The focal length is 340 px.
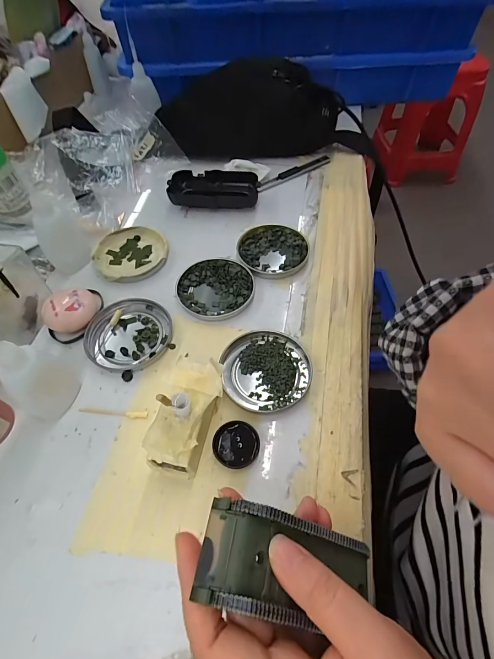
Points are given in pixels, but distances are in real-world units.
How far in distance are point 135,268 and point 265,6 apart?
426 millimetres

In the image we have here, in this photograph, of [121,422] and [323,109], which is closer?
[121,422]

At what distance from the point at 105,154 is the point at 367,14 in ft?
1.387

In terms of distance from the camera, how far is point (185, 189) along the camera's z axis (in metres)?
0.452

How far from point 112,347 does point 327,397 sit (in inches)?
7.95

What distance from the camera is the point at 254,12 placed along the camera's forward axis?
495 mm

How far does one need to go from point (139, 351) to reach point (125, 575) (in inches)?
6.86

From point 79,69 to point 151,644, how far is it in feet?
2.547

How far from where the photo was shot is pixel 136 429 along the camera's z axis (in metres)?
0.275

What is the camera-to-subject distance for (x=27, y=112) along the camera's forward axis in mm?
507

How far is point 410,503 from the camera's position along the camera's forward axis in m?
0.332

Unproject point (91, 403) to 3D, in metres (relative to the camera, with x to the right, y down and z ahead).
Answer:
(-0.133, 0.064, 0.291)

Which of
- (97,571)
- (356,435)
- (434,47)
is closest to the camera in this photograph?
(97,571)

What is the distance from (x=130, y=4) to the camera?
486 mm

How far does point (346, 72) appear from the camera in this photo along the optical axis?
0.551 meters

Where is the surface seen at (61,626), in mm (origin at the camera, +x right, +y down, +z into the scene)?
(-115, 184, 206)

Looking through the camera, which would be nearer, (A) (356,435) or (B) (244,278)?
(A) (356,435)

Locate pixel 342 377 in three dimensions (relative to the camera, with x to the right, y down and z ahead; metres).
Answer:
(0.084, 0.043, 0.298)

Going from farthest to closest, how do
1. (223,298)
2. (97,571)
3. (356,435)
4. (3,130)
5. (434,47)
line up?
(434,47), (3,130), (223,298), (356,435), (97,571)

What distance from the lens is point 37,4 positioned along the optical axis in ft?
1.640

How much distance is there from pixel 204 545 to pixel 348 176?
477 millimetres

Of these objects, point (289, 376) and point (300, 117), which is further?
point (300, 117)

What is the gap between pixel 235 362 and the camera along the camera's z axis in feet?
1.013
